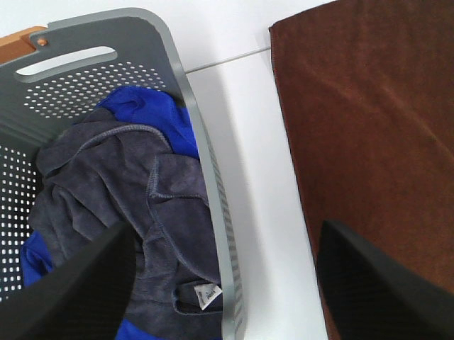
the grey perforated basket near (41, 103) sideways distance from gripper (inches; positive means right) = -9
forward gap from the gripper tips along the tool axis to the grey perforated basket (inches) = 13
